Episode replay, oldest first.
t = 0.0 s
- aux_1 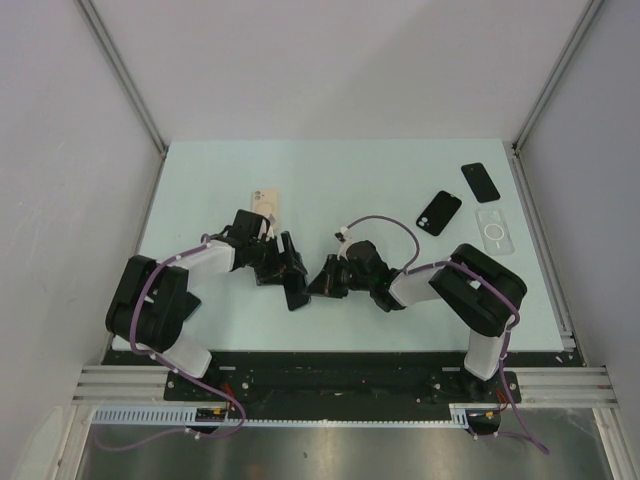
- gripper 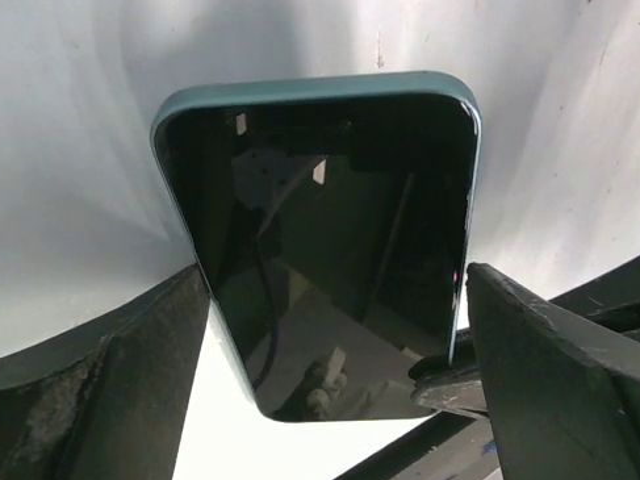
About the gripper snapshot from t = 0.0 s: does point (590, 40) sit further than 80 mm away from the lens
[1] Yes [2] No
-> 1
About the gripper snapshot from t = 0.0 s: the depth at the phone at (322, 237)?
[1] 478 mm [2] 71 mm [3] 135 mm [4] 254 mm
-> 3
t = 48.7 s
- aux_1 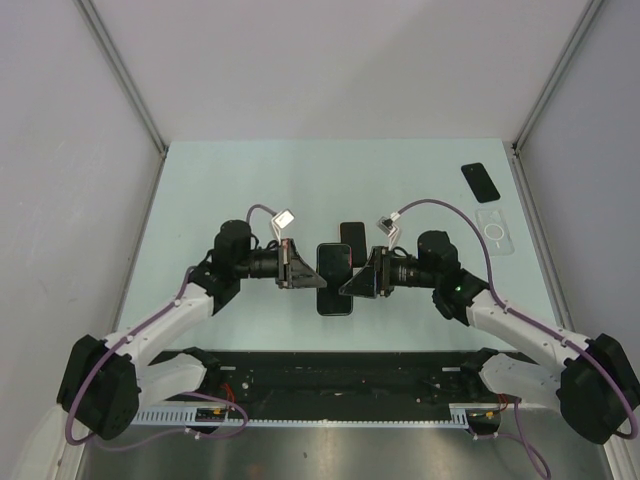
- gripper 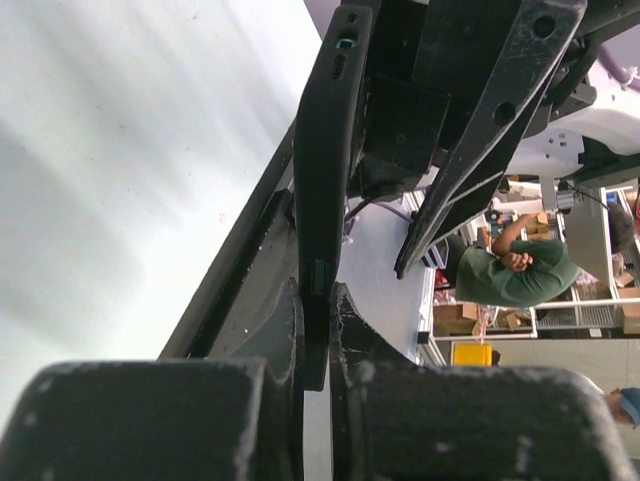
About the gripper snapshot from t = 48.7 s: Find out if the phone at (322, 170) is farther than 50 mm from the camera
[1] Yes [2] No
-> 1
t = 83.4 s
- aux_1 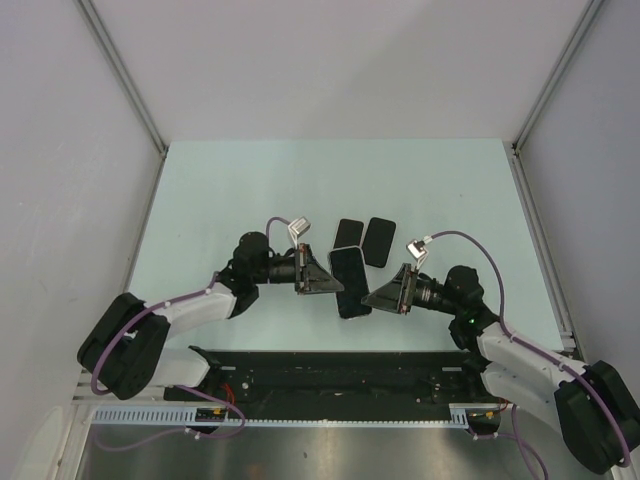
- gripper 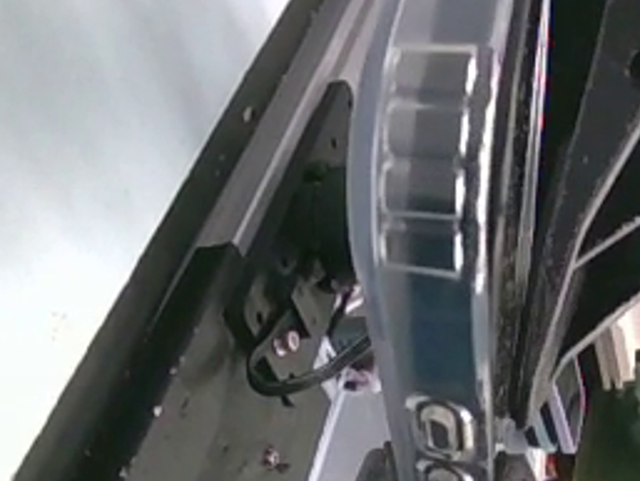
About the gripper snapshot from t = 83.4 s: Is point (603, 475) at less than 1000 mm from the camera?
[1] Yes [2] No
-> 2
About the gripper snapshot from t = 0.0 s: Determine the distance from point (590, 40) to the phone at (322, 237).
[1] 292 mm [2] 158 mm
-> 2
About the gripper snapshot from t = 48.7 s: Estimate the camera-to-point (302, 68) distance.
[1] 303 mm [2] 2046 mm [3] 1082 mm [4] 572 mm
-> 4
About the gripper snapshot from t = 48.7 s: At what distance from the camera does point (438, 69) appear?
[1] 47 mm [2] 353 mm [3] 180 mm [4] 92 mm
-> 3
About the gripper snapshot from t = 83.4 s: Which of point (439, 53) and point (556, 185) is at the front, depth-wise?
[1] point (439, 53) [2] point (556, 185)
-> 1
